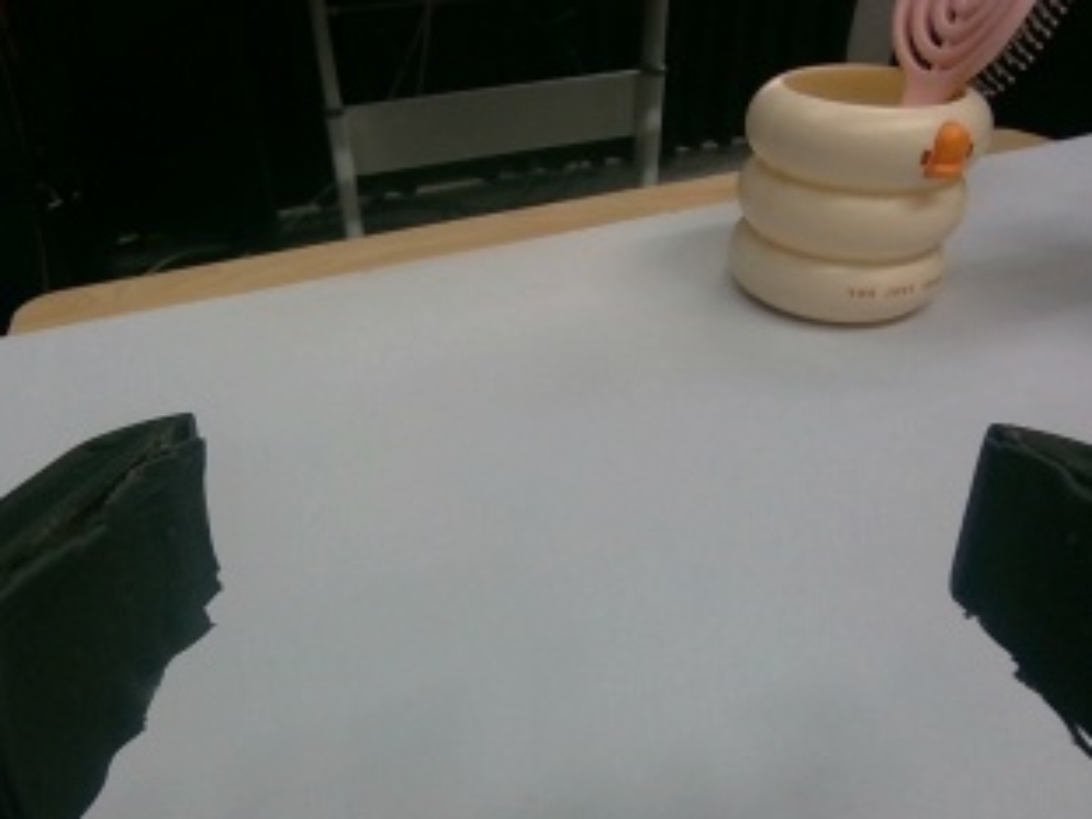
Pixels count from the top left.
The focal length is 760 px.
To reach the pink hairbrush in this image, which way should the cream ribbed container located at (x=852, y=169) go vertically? up
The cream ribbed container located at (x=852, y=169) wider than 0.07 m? yes
